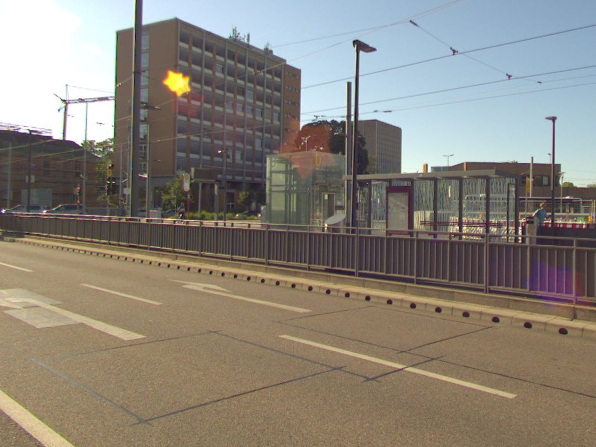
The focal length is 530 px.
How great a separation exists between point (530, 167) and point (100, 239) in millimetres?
59978

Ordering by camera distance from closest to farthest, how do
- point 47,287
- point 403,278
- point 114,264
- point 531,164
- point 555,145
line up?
point 403,278 < point 47,287 < point 114,264 < point 555,145 < point 531,164

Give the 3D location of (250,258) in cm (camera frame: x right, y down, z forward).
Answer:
(-110, 79, 1295)

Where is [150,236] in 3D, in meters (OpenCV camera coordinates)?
(-4.41, 0.34, 16.78)

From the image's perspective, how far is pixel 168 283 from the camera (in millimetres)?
12247

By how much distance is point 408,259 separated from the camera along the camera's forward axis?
9.51 meters

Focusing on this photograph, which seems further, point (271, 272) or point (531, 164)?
point (531, 164)

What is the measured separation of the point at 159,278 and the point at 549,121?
44.6 ft

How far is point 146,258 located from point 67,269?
7.26 ft

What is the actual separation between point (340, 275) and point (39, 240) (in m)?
17.7

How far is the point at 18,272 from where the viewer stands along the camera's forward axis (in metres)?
14.0

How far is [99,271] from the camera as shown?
1448 cm

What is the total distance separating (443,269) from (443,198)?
511 inches

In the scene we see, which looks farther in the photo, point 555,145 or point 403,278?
point 555,145

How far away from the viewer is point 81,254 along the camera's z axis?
1901 centimetres

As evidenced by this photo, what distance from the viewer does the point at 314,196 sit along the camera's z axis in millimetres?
27694

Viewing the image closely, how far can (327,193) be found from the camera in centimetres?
2876

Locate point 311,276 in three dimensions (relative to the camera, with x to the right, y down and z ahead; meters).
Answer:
(0.31, 1.09, 11.35)

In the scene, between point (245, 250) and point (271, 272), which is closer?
point (271, 272)

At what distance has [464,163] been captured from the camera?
217 ft

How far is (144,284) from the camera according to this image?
12066 mm

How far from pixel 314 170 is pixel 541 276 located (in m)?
20.6

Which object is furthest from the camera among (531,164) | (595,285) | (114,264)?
(531,164)
